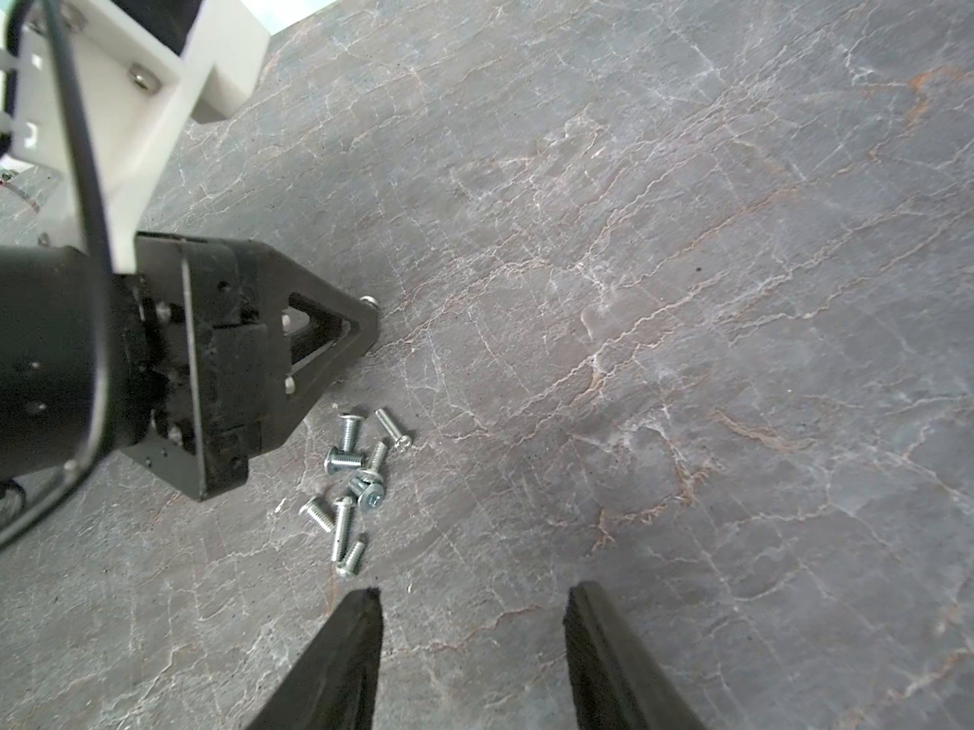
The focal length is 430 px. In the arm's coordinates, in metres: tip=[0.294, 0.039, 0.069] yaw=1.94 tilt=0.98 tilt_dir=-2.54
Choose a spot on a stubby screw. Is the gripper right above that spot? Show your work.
Stubby screw: at (346, 501)
Where the gripper would land: (531, 621)
Offset right in the picture ≈ -0.075 m
Offset up in the picture ≈ 0.040 m
Picture right, in the arm's axes = (cos(yaw), sin(yaw)) = (cos(1.94), sin(1.94)) = (-0.361, 0.933)
Picture up, in the arm's axes = (-sin(yaw), cos(yaw)) = (-0.933, -0.361)
Move = offset right * picture right + offset up * picture up = -0.075 * (-0.361, 0.933) + 0.040 * (-0.933, -0.361) = (-0.010, -0.084) m
Target = tip + move = (0.294, 0.039) + (-0.010, -0.084) = (0.284, -0.045) m
Length of the move = sqrt((-0.010)^2 + (-0.084)^2) = 0.085 m
Lined up (within 0.02 m)? 0.085 >= 0.02, so no
